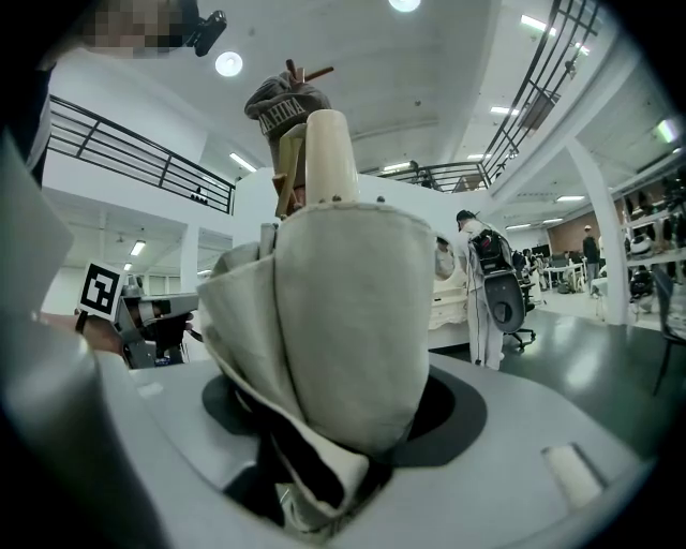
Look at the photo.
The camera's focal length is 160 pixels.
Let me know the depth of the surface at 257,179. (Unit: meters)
Roughly 2.844 meters

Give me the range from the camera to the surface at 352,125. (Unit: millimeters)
Roughly 4047 millimeters

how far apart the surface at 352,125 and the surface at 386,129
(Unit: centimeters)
Roughly 110.7 centimeters

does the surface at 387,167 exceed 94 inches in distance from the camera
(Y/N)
Y

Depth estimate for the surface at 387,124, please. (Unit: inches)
Roughly 156.4 inches

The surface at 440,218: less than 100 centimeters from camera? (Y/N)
N

